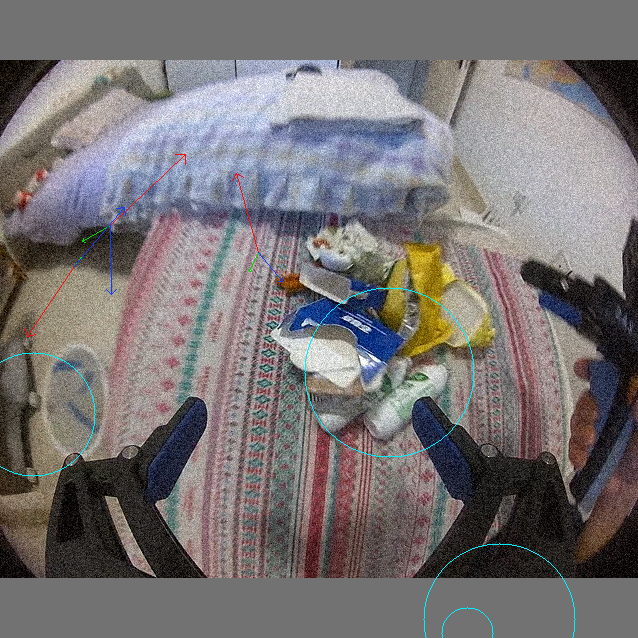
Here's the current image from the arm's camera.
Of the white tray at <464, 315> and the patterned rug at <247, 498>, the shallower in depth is the patterned rug.
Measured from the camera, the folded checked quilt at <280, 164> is 28.8 cm away.
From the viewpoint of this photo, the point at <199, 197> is 32.0 cm away.
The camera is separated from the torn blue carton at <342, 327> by 21.6 cm.
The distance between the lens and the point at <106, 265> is 70.6 cm.
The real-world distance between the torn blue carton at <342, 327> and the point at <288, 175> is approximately 23.3 cm.
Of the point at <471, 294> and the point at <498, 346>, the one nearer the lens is the point at <471, 294>.
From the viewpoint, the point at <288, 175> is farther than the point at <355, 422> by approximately 4.4 cm.
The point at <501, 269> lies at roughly 35.4 cm from the camera.
